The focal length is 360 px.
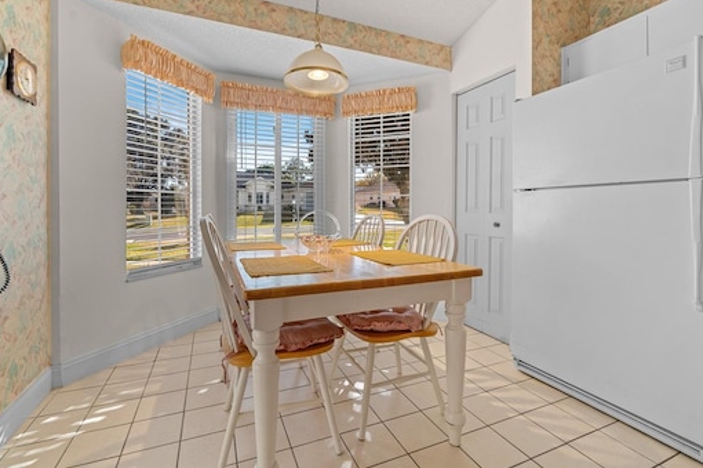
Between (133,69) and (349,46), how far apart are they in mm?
1647

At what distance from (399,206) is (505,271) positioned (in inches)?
48.3

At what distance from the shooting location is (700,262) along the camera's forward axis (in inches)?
57.7

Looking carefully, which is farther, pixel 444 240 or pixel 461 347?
pixel 444 240

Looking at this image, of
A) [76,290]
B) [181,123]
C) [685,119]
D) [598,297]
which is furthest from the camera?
[181,123]

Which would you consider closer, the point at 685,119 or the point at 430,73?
the point at 685,119

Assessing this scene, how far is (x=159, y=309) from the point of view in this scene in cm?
282

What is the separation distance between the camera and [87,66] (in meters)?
2.23

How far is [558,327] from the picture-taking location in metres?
2.07

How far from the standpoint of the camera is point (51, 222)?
2123 millimetres

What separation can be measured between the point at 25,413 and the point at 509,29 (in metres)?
3.74

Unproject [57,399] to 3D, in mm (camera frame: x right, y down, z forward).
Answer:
(-1627, 907, 2040)

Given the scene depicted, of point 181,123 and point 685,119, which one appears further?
point 181,123

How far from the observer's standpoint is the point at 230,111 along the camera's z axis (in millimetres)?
3428

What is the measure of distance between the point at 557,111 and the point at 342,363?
2.06 m

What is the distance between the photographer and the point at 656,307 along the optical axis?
163 centimetres

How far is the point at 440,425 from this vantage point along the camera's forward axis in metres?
1.80

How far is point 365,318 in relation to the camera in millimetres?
1795

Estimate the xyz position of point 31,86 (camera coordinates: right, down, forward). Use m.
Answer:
(-1.65, -0.76, 1.83)

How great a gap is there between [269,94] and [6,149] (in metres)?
2.20

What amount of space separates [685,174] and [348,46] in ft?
7.98

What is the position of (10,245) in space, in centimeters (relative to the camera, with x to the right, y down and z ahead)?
(-165, 5, 175)

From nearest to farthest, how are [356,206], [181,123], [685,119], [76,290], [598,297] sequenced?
[685,119] → [598,297] → [76,290] → [181,123] → [356,206]
